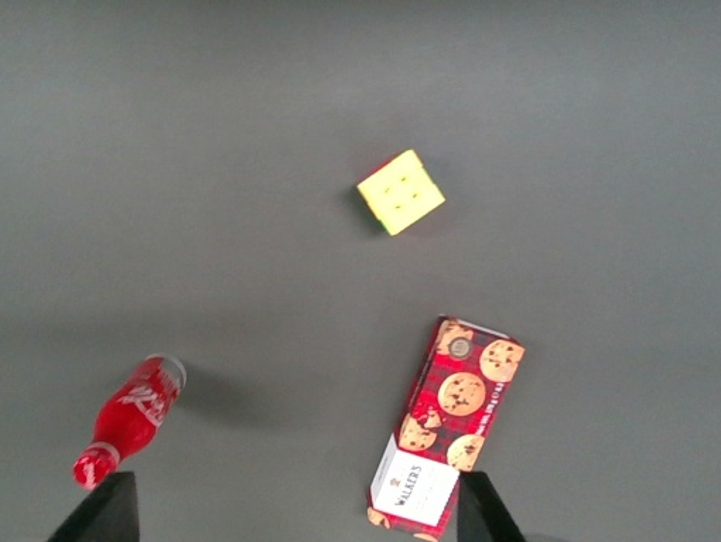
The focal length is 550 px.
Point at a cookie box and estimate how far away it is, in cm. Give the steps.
Position in the image: (462, 382)
Edges: (403, 415), (481, 446)
Size in pixels = sqrt((481 - 403)**2 + (446 - 415)**2) = 84 px
True size ~ 8.9 cm
Distance = focal length * true size / size in pixels = 550 * 8.9 / 84 = 58.3 cm
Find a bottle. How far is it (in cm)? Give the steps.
Position in the image: (129, 421)
Edges: (106, 402), (150, 440)
Size in pixels = sqrt((150 - 106)**2 + (440 - 402)**2) = 58 px
True size ~ 5.1 cm
Distance = focal length * true size / size in pixels = 550 * 5.1 / 58 = 48.4 cm
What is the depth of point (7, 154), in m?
0.527
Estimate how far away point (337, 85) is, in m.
0.520
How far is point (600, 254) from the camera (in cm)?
56.5
